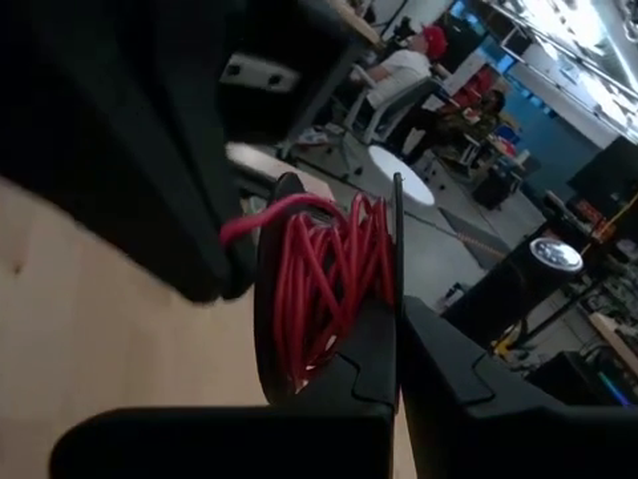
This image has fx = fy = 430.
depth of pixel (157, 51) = 9.4 centimeters.
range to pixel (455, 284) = 328.6 centimeters.
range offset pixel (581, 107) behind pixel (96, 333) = 443.3 centimeters.
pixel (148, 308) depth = 44.6 centimeters.
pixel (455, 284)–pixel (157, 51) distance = 339.7 centimeters.
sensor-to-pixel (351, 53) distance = 17.2 centimeters.
